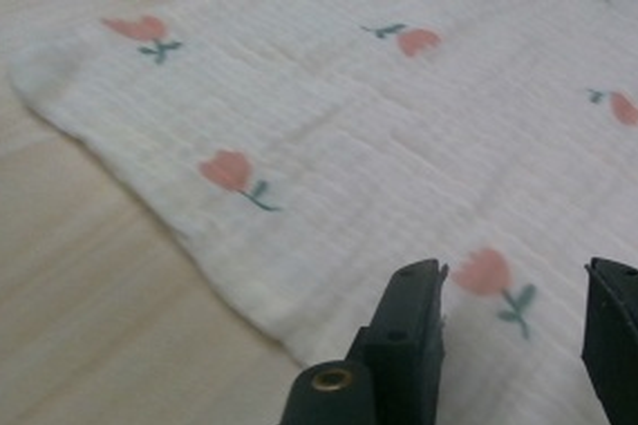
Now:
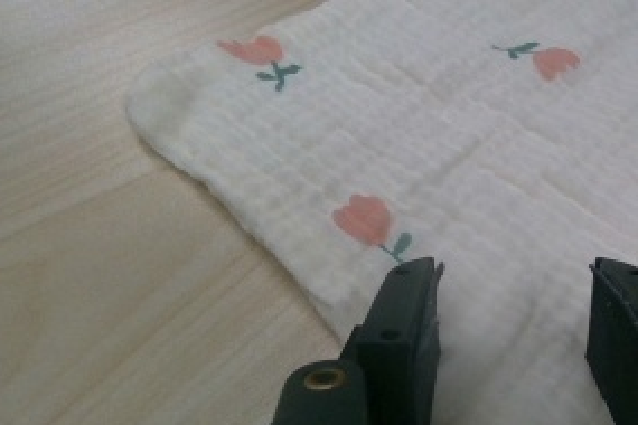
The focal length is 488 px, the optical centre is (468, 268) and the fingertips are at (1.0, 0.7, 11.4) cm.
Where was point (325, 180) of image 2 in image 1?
[195, 137]
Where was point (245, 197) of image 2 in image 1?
[118, 151]
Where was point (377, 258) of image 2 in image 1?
[235, 200]
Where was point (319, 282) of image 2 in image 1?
[179, 218]
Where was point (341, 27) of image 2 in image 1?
[223, 10]
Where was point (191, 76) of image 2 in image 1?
[74, 49]
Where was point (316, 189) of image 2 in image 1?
[186, 145]
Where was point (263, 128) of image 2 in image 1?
[140, 95]
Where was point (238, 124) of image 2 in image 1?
[117, 91]
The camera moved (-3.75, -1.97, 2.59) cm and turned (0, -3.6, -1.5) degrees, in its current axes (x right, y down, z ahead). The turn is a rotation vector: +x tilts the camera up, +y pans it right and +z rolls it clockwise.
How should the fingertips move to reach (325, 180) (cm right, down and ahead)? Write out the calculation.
In image 1: (195, 137)
Lens distortion: small
Corrected for the turn = (195, 137) rotated by (0, 3.6, 1.5) degrees = (237, 135)
Disparity in x = 237 - 325 = -88 px
Pixels from centre = 237 - 468 = -231 px
Depth = (focal length * move right - pixels from centre * move ahead) / disparity = (488 * (-3.75) - (-231) * 2.59) / (-88) = (-1830 - (-598.29)) / (-88) = -1231.71 / (-88) = 14.0 cm
Right of the camera = (x - centre x) * depth / focal length = (325 - 468) * 14.0 / 488 = -4.1 cm
Down from the camera = (y - centre y) * depth / focal length = (180 - 268) * 14.0 / 488 = -2.5 cm
From the fingertips = (right, down, depth) - fingertips = (-4.1, -2.5, 14.0) - (1.0, 0.7, 11.4) = (-5.1, -3.2, 2.6) cm
Between the fingers? no
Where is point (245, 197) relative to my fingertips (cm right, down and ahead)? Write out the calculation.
In image 1: (118, 151)
Lens distortion: small
Corrected for the turn = (118, 151) rotated by (0, 3.6, 1.5) degrees = (165, 147)
Disparity in x = 165 - 245 = -80 px
Pixels from centre = 165 - 468 = -303 px
Depth = (focal length * move right - pixels from centre * move ahead) / disparity = (488 * (-3.75) - (-303) * 2.59) / (-80) = (-1830 - (-784.77)) / (-80) = -1045.23 / (-80) = 13.1 cm
Right of the camera = (x - centre x) * depth / focal length = (245 - 468) * 13.1 / 488 = -6.0 cm
Down from the camera = (y - centre y) * depth / focal length = (197 - 268) * 13.1 / 488 = -1.9 cm
From the fingertips = (right, down, depth) - fingertips = (-6.0, -1.9, 13.1) - (1.0, 0.7, 11.4) = (-7.0, -2.6, 1.7) cm
Between the fingers? no
